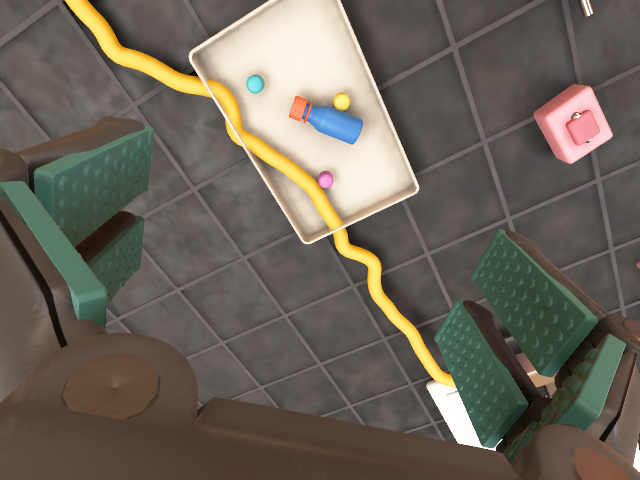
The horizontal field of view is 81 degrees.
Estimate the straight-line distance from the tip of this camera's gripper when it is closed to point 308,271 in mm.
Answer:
344

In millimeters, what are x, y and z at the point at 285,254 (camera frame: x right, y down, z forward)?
(-42, 18, 459)

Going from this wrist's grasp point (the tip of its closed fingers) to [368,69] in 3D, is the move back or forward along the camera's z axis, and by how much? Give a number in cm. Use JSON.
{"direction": "forward", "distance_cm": 21.1}

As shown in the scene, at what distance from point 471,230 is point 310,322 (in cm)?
23.7

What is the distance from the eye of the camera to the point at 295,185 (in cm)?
41.0

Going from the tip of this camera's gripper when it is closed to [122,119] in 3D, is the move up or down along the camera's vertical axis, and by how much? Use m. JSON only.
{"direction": "up", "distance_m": 0.036}

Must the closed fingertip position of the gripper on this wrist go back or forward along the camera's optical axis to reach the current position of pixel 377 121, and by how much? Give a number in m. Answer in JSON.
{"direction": "forward", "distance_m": 0.250}

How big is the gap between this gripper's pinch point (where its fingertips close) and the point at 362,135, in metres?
0.283

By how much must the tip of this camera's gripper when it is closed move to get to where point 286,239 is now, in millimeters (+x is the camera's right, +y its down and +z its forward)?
(-38, -3, 316)

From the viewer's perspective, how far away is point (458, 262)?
467 mm

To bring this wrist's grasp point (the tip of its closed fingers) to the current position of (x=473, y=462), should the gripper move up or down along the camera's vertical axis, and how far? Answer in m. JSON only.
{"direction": "down", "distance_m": 0.024}

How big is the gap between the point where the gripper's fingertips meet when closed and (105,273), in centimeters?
6.3

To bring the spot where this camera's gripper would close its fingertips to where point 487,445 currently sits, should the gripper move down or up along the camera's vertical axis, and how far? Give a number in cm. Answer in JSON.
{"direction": "down", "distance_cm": 5.6}

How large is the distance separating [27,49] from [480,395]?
46.2 centimetres

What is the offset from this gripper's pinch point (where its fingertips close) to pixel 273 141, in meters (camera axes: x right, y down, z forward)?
(-0.046, -0.104, 0.258)

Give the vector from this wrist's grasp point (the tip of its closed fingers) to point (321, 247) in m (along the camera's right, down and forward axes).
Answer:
(0.004, 0.006, 0.326)

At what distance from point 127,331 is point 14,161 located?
1.657 feet

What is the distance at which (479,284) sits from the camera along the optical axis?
128 millimetres

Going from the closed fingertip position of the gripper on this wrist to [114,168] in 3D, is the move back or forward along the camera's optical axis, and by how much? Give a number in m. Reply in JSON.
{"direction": "back", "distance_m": 0.037}

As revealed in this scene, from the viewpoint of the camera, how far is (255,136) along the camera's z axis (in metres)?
0.376
